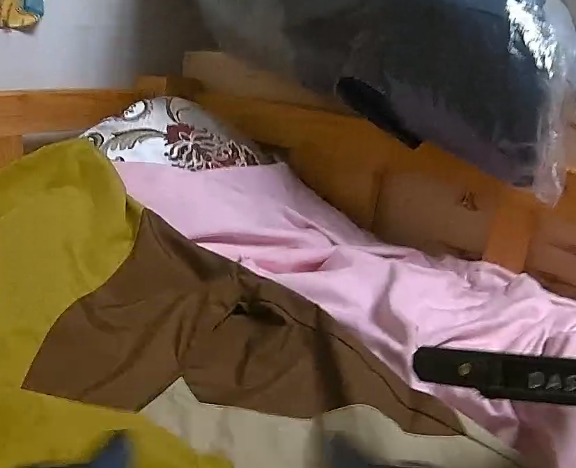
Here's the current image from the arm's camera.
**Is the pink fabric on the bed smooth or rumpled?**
Rumpled, with visible folds.

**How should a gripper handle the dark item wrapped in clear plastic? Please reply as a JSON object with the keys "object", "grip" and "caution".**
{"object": "dark item in clear plastic", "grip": "gentle but secure, holding the contents together with the wrapping", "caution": "avoid tearing the plastic or letting it slip"}

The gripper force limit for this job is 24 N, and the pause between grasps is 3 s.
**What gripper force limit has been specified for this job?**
The specified gripper force limit is 24 N.

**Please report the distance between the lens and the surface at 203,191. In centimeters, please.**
~50.6 centimeters

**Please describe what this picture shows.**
The picture shows a bed with a wooden frame, a patterned pillow and pink bedding, with yellow-green, brown and beige fabric in the foreground and a dark item in clear plastic above.

